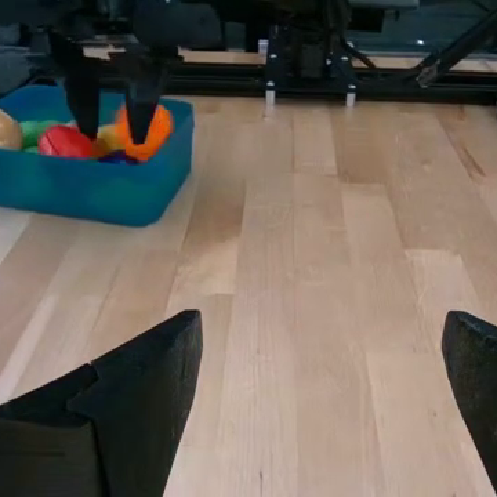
Distance between end-effector fingertips and the blue tupperware located at [75, 193]?
(A) 19.1 centimetres (B) 33.3 centimetres (C) 101.5 centimetres (D) 58.2 centimetres
Answer: B
